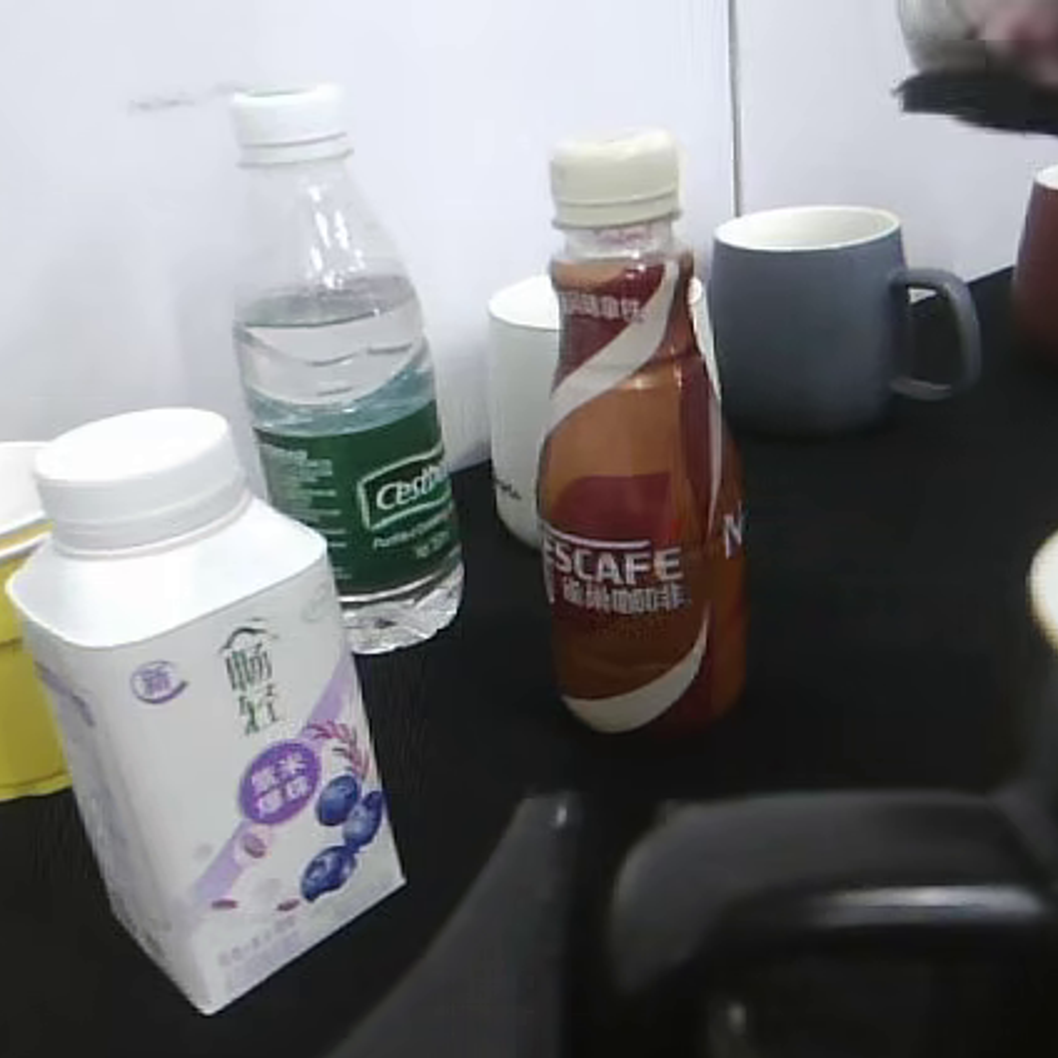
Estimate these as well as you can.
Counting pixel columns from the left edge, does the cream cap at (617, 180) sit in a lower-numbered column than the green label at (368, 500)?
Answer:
no
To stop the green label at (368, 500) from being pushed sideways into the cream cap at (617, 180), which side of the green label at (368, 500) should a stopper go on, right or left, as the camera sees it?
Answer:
right
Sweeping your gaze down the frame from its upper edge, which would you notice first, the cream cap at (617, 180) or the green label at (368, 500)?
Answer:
the cream cap
